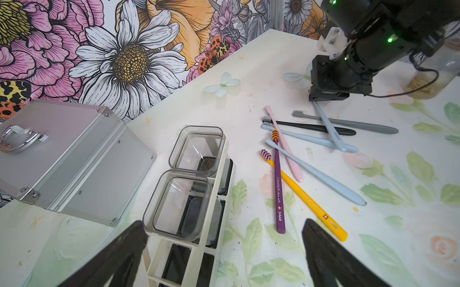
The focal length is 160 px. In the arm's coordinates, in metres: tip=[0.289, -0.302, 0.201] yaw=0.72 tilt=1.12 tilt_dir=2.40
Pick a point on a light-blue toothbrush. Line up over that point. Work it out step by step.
Light-blue toothbrush: pixel (336, 185)
Spot straight below the gripper: (252, 253)
Offset right in the image ≈ 0.149 m
Offset up in the image ≈ 0.086 m
Image right, in the arm's axes = (cos(yaw), sin(yaw)) = (cos(0.72), sin(0.72)) = (0.752, 0.659)
Image up, in the arm's axes = (-sin(yaw), cos(yaw)) = (-0.659, 0.752)
Move = offset right × image right + offset up × image up = 0.149 × (0.752, 0.659) + 0.086 × (-0.659, 0.752) = (0.055, 0.163) m
Goal = tip + move = (0.289, -0.302) + (0.055, 0.163) = (0.344, -0.139) m
Distance to move = √(0.055² + 0.163²) = 0.172 m
Lined up before the move (within 0.02 m)? 0.172 ≥ 0.02, so no
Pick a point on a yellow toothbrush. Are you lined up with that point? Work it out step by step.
Yellow toothbrush: pixel (333, 225)
Spot straight below the gripper: (252, 253)
Offset right in the image ≈ 0.122 m
Offset up in the image ≈ 0.030 m
Image right, in the arm's axes = (cos(yaw), sin(yaw)) = (cos(0.72), sin(0.72)) = (0.752, 0.659)
Image up, in the arm's axes = (-sin(yaw), cos(yaw)) = (-0.659, 0.752)
Move = offset right × image right + offset up × image up = 0.122 × (0.752, 0.659) + 0.030 × (-0.659, 0.752) = (0.072, 0.103) m
Goal = tip + move = (0.289, -0.302) + (0.072, 0.103) = (0.361, -0.199) m
Distance to move = √(0.072² + 0.103²) = 0.126 m
Lined up (within 0.02 m)? 0.126 ≥ 0.02, so no
